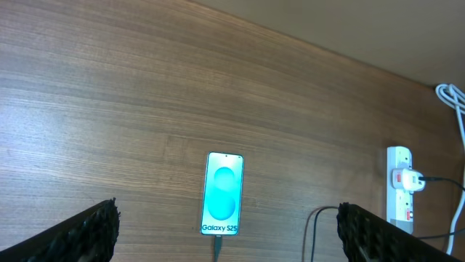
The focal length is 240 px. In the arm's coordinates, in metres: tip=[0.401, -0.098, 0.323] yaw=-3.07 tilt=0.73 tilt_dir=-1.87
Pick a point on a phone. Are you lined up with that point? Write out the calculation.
Phone: at (225, 164)
Where the gripper would land if lowered vertically: (170, 189)
Offset right in the picture ≈ 0.097 m
Offset up in the picture ≈ 0.047 m
Picture right, in the arm's axes = (cos(yaw), sin(yaw)) = (cos(-3.07), sin(-3.07)) = (-0.997, -0.072)
Picture up, in the arm's axes = (-sin(yaw), cos(yaw)) = (0.072, -0.997)
Move = offset right × picture right + offset up × picture up = 0.097 × (-0.997, -0.072) + 0.047 × (0.072, -0.997) = (-0.093, -0.054) m
Goal = tip + move = (0.401, -0.098) + (-0.093, -0.054) = (0.308, -0.152) m
Distance to move = √((-0.093)² + (-0.054)²) = 0.108 m
Lined up (within 0.02 m)? 0.108 ≥ 0.02, so no
